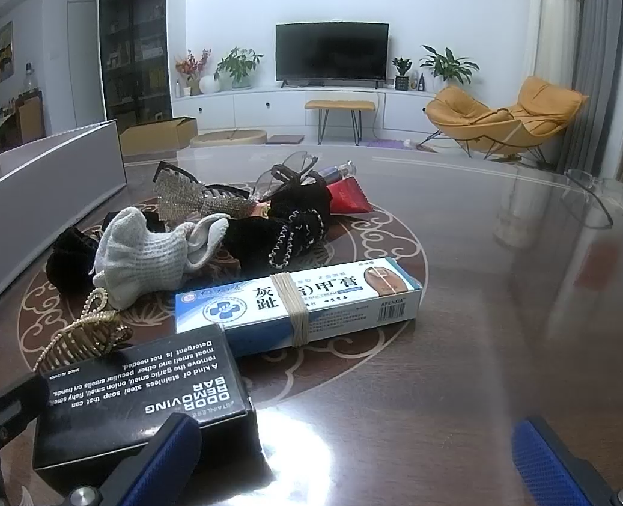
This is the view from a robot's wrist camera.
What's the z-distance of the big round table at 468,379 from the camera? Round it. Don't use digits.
Eighteen centimetres
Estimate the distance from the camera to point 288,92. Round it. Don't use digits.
Two hundred seventy-four centimetres
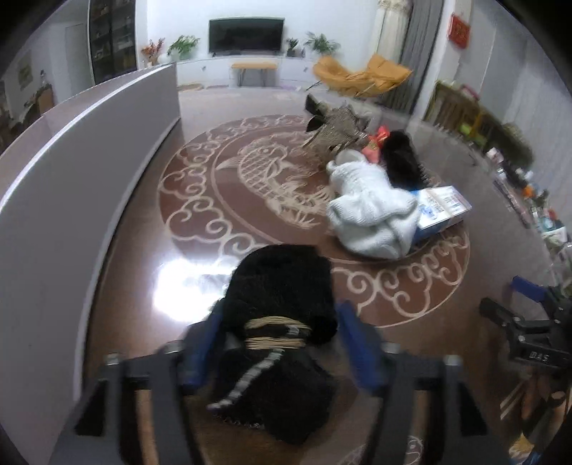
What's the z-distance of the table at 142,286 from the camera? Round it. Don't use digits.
Thirteen centimetres
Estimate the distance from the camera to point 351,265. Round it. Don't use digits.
Fifteen centimetres
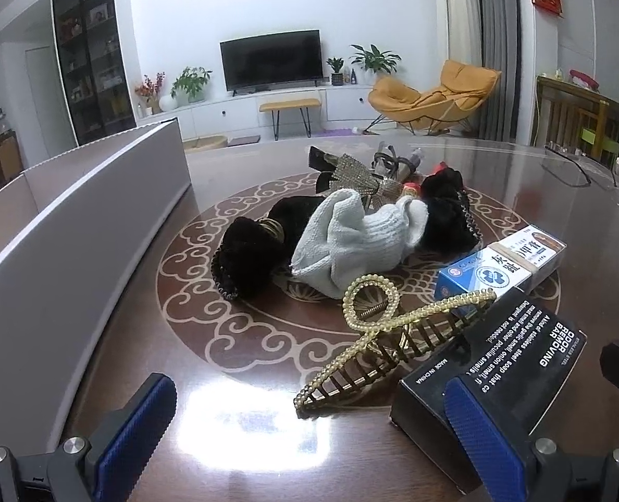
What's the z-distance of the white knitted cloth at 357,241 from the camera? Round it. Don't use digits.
Twenty centimetres
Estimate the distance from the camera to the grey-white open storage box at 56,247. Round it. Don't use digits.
Sixteen centimetres
